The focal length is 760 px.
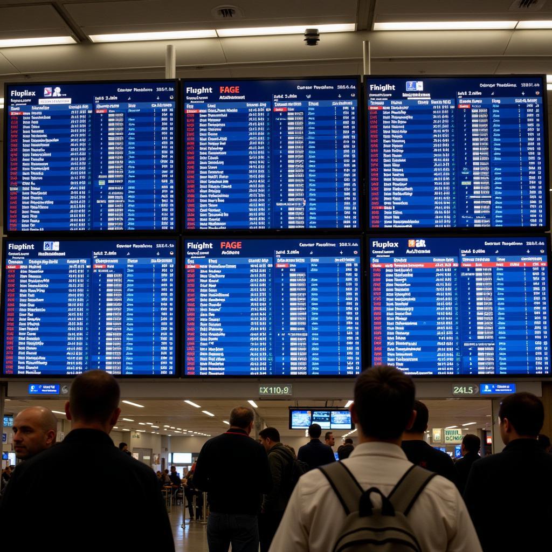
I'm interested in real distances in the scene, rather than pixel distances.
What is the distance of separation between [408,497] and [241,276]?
4.05 meters

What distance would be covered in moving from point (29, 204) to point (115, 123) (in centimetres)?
92

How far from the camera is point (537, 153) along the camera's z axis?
5.82 meters

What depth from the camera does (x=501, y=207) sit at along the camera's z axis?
5766 mm

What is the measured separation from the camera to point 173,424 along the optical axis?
3919 centimetres

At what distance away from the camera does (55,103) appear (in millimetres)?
6055

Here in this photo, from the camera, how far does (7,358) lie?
580cm

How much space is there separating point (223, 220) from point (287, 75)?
10.6ft

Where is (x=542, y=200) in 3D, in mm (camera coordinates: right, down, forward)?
(2019, -570, 5758)

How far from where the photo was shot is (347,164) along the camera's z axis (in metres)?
5.88

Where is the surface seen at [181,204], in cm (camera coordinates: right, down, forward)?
(-73, -56, 588)

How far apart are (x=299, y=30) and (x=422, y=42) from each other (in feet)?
4.01

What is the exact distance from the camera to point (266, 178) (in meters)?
5.89

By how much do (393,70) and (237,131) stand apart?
3048 mm

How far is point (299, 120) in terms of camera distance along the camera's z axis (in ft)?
19.5

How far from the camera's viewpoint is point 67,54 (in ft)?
25.3

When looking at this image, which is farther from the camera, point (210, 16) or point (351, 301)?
point (210, 16)

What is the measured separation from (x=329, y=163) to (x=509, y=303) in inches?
67.8

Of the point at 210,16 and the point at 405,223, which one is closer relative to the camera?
the point at 405,223

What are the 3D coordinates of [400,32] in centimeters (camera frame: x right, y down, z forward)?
(120, -235, 731)

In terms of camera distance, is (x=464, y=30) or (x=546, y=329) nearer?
(x=546, y=329)
